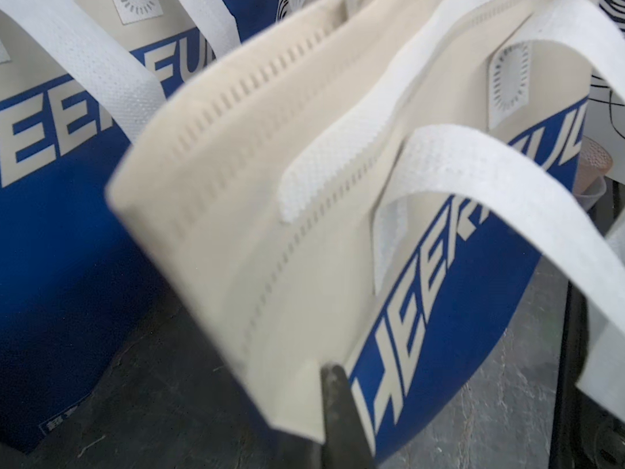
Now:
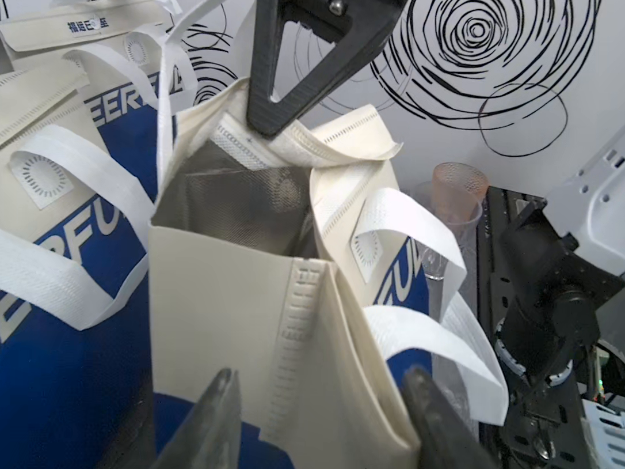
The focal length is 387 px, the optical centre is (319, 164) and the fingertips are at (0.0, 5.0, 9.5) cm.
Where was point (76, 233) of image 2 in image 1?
[156, 66]
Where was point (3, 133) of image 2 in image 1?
out of view
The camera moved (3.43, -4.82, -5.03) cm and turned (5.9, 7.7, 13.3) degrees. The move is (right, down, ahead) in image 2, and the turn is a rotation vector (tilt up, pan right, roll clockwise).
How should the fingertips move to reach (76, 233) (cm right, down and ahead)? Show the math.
In image 1: (156, 66)
Lens distortion: small, but non-square pixels can throw off triangulation
Depth by eye ≈ 24.5 cm
Right of the camera ≈ -15.4 cm
Down from the camera ≈ 4.0 cm
From the fingertips = (right, down, depth) - fingertips = (-15.4, 4.0, 24.5) - (0.0, 5.0, 9.5) = (-15.4, -1.0, 15.0) cm
Between the fingers? no
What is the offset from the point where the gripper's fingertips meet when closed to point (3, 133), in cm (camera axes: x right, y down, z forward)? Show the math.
In image 1: out of view, so can't triangulate
Depth by eye ≈ 22.3 cm
Right of the camera = (x - centre x) · depth / focal length = (3 - 319) · 22.3 / 387 = -18.2 cm
Down from the camera = (y - centre y) · depth / focal length = (133 - 164) · 22.3 / 387 = -1.8 cm
From the fingertips = (right, down, depth) - fingertips = (-18.2, -1.8, 22.3) - (0.0, 5.0, 9.5) = (-18.2, -6.8, 12.8) cm
Between the fingers? no
